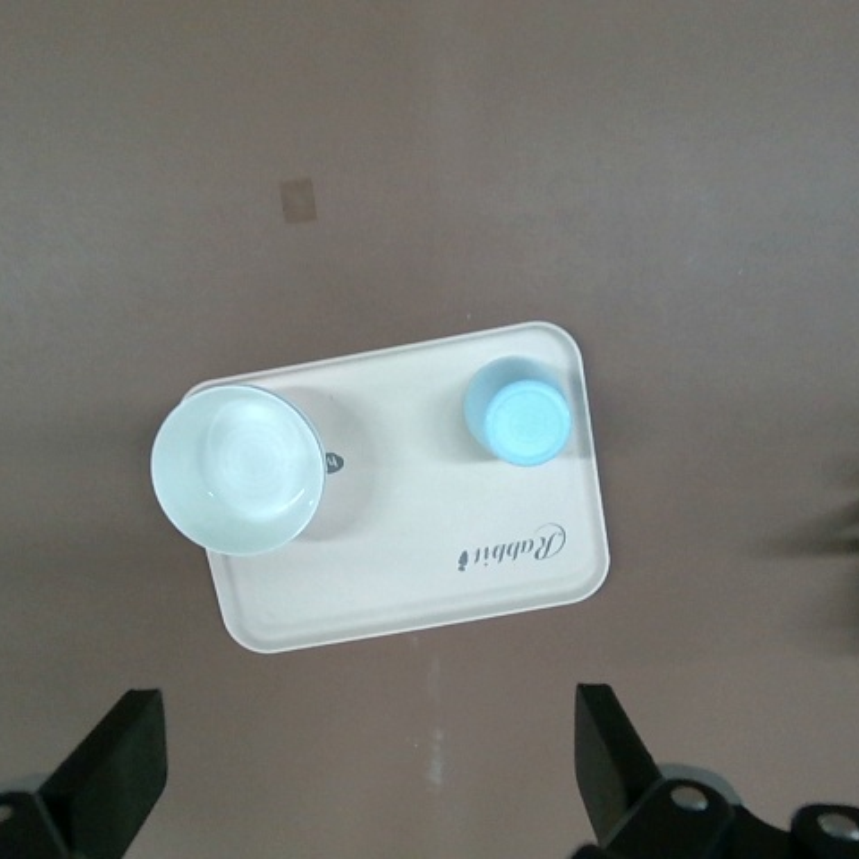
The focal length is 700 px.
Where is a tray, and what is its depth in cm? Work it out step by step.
Position in the image: (433, 532)
Opposite edges: (375, 351), (424, 626)
Apparent span = √((424 − 375)² + (626 − 351)²) = 279 px
True span ≈ 22.1 cm
Depth = focal length × true span ÷ apparent span = 700 × 22.1 ÷ 279 = 55.4 cm
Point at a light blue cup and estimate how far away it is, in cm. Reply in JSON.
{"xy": [516, 412], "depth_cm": 41.7}
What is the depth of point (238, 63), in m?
0.484
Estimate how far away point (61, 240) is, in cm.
50.6
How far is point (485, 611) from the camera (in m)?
0.552
